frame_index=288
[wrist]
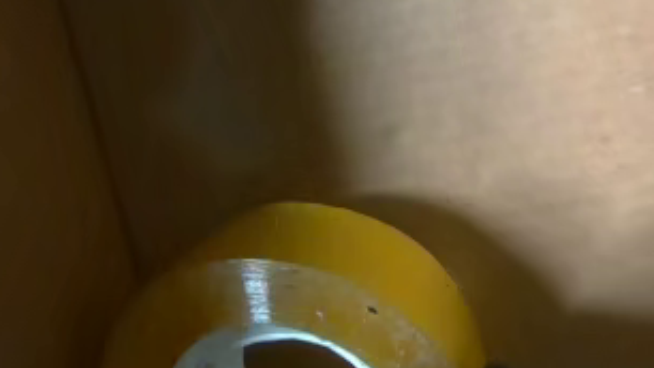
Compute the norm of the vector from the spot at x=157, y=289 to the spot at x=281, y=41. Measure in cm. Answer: 5 cm
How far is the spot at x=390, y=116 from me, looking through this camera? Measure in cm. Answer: 12 cm
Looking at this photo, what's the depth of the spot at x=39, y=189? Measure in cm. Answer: 11 cm
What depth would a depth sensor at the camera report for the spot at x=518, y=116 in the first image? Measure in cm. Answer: 12 cm
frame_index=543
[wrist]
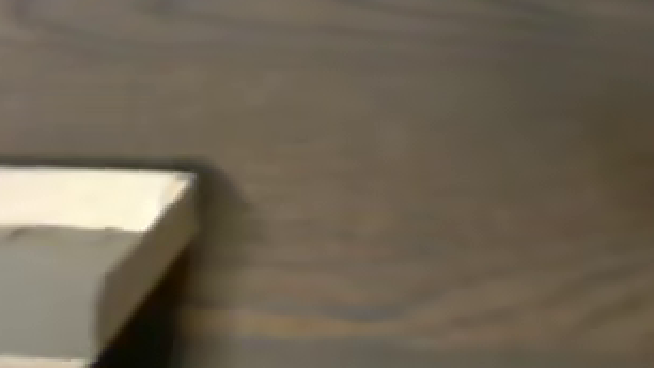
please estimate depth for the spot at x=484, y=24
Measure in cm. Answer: 49 cm
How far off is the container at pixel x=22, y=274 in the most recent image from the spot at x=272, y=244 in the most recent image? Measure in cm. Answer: 14 cm
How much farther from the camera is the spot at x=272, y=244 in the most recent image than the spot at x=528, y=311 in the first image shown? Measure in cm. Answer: 33 cm
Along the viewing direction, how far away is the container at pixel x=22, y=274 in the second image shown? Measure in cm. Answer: 43 cm
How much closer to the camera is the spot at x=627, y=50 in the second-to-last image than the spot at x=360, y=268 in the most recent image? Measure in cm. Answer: 33 cm
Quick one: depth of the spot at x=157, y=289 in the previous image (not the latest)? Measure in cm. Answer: 11 cm
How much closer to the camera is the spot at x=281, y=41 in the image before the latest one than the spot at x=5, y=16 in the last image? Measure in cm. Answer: 44 cm
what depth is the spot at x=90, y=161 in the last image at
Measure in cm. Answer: 50 cm
